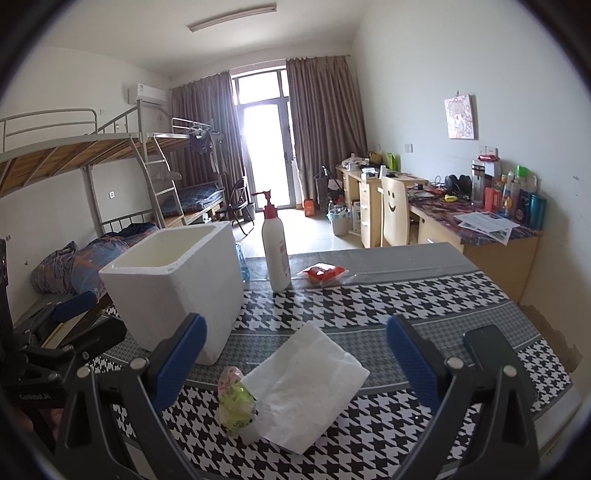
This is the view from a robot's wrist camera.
What is the distance between the camera and the point at x=332, y=115?
A. 3.23 m
B. 1.52 m
Answer:
A. 3.23 m
What's the range from the camera to the point at x=242, y=81?
A. 2.06 m
B. 3.14 m
Answer:
B. 3.14 m
Please compare the point at x=443, y=161 and the point at x=243, y=397 and say which is nearer to the camera.
A. the point at x=243, y=397
B. the point at x=443, y=161
Answer:
A. the point at x=243, y=397
dist the point at x=174, y=194 to the point at x=242, y=81?
A. 5.04 m
B. 1.51 m
C. 2.76 m
Answer:
C. 2.76 m
Distance from camera to the point at x=290, y=117 minus distance to the point at x=174, y=194: what is it?
A. 1.44 m
B. 0.39 m
C. 0.75 m
D. 0.20 m
Answer:
A. 1.44 m
What distance is there between the point at x=290, y=117 and the point at x=243, y=397?
A. 4.03 m
B. 2.76 m
Answer:
A. 4.03 m
depth from camera for the point at x=312, y=146
A. 0.99 m
B. 3.45 m
C. 1.85 m
D. 0.53 m
Answer:
B. 3.45 m
